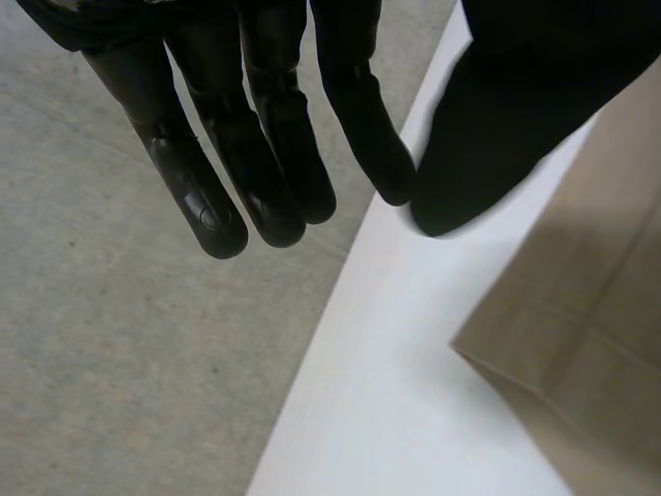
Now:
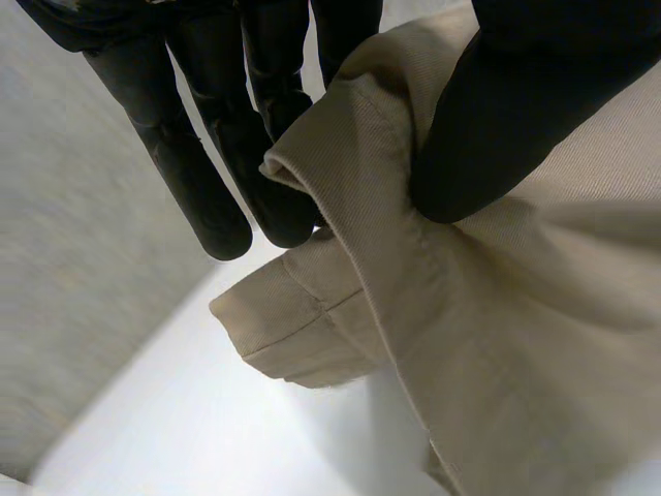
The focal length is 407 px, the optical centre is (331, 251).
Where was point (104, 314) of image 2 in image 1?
[189, 465]
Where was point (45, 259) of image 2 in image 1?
[107, 422]
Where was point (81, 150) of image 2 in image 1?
[108, 286]
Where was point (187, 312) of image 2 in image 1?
[279, 436]
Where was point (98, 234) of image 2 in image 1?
[154, 373]
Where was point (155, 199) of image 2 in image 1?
[204, 311]
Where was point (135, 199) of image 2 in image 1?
[183, 319]
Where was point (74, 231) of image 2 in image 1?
[128, 379]
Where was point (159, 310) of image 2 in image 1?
[250, 439]
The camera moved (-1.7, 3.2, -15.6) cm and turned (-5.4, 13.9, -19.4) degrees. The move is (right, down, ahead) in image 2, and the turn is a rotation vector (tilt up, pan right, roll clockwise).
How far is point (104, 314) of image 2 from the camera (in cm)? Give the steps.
Same point in image 1: (189, 465)
Lens distortion: small
Without the rotation = (189, 465) rotated by (5.4, -13.9, 19.4) degrees = (9, 364)
Disparity in x = 9 − 104 = -95 px
Pixels from centre = 9 − 331 = -322 px
Depth = (focal length × move right − pixels from centre × move ahead) ÷ disparity = (407 × (-1.7) − (-322) × (-15.6)) ÷ (-95) = (-691.9 − 5023.2) ÷ (-95) = -5715.1 ÷ (-95) = 60.2 cm
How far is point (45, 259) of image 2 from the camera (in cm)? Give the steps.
Same point in image 1: (107, 422)
Lens distortion: small
Without the rotation = (107, 422) rotated by (5.4, -13.9, 19.4) degrees = (-84, 293)
Disparity in x = -84 − 45 = -129 px
Pixels from centre = -84 − 331 = -415 px
Depth = (focal length × move right − pixels from centre × move ahead) ÷ disparity = (407 × (-1.7) − (-415) × (-15.6)) ÷ (-129) = (-691.9 − 6474) ÷ (-129) = -7165.9 ÷ (-129) = 55.5 cm
